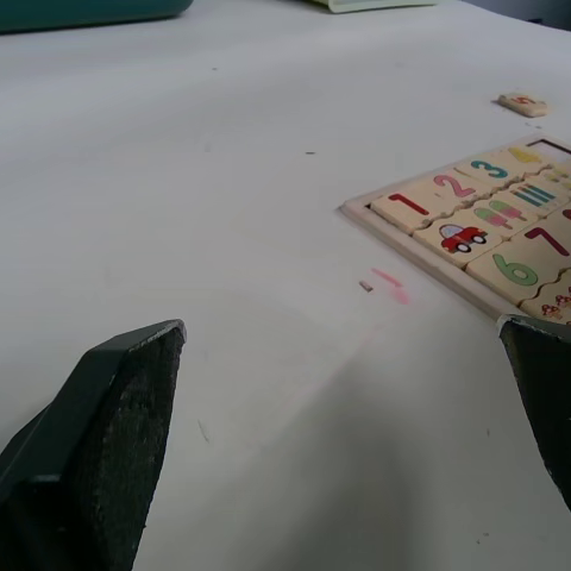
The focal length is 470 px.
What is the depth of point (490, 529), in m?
0.116
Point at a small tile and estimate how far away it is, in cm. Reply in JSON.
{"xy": [522, 104], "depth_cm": 37.8}
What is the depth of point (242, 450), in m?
0.124
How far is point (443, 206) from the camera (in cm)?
23.0
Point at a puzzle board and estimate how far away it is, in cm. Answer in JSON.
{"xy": [533, 226], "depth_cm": 22.8}
